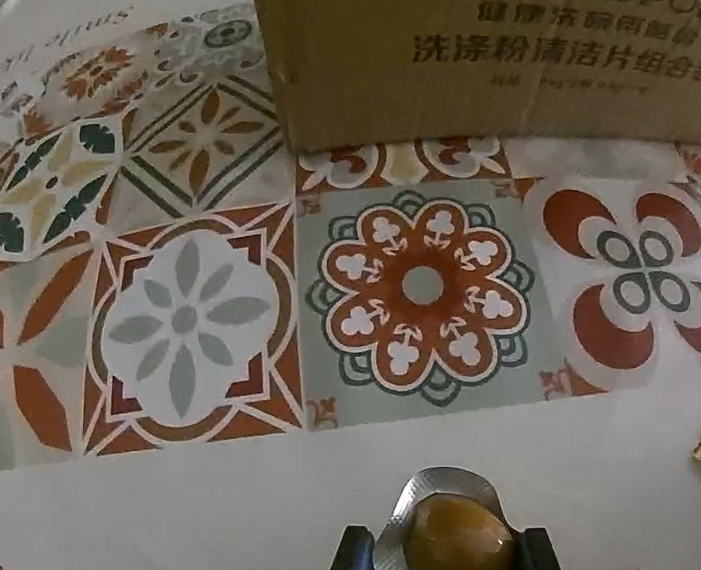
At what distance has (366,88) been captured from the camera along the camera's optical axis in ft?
0.62

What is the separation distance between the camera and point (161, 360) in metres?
0.18

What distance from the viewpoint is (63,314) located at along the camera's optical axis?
0.653ft

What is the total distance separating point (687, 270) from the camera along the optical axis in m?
0.18

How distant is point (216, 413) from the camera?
6.69 inches

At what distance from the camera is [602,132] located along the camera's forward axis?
21.4 cm

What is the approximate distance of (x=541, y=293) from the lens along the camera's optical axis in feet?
0.59

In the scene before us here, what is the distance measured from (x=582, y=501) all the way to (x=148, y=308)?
173 millimetres

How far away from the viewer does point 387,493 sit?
0.15 meters

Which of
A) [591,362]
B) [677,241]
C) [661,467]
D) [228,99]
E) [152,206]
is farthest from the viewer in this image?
[228,99]

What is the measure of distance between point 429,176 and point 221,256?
3.50 inches

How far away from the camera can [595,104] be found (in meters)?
0.20

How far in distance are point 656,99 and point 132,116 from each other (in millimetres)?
256

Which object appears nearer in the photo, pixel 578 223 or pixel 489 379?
pixel 489 379

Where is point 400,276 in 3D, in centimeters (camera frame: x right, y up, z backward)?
(1.8, 0.3, -19.0)

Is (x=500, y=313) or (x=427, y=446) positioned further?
(x=500, y=313)

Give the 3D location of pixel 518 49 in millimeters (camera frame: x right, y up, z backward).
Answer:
(57, 91, -174)

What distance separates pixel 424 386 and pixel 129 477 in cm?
10.8

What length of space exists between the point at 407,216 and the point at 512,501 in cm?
11.3

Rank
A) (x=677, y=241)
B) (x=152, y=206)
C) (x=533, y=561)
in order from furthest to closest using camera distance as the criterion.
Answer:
(x=152, y=206) > (x=677, y=241) > (x=533, y=561)

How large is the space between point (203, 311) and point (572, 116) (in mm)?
171

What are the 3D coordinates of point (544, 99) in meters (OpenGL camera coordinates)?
(0.075, 0.081, -0.198)
